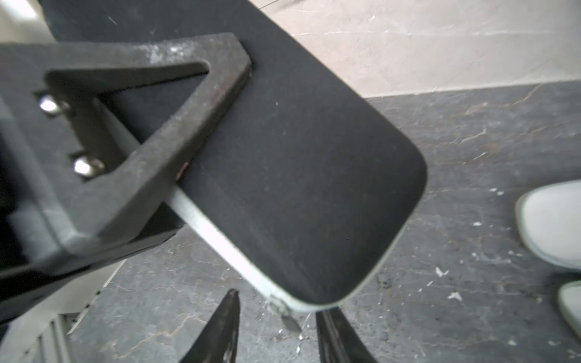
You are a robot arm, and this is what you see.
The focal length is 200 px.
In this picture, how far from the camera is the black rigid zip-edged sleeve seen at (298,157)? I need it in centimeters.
8.1 cm
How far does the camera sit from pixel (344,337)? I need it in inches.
2.5 in
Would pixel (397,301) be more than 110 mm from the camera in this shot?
yes
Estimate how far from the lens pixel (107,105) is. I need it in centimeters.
7.6 cm
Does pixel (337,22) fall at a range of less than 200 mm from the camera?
no
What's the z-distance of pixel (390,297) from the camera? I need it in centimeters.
24.1 cm
